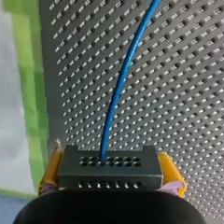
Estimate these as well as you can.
the surface at 202,106 observed depth:
16.9 in.
lens-to-surface at 145,73 distance:
16.3 in.
depth of the surface at 189,201:
22.2 in.
viewer distance to the surface at 123,49:
15.6 in.
measured depth of the surface at 158,66:
15.9 in.
measured depth of the surface at 39,29:
15.7 in.
sensor-to-surface at 97,102 distance:
18.0 in.
